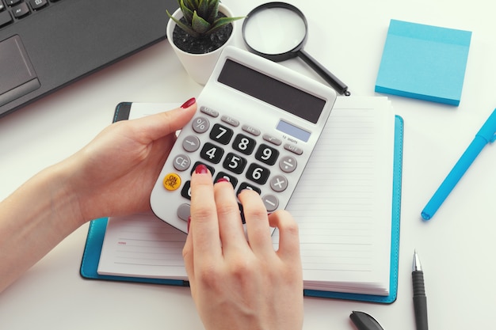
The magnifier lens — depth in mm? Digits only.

774

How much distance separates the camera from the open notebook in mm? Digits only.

687

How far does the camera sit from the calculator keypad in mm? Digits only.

688

